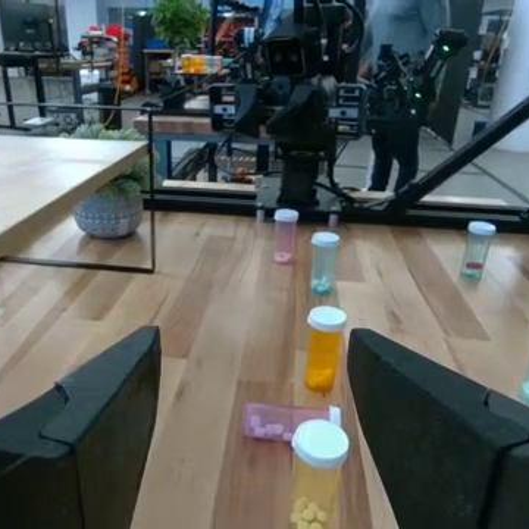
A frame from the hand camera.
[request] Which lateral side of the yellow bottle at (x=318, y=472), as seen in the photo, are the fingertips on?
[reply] left
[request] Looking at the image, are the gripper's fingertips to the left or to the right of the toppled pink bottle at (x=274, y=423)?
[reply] left
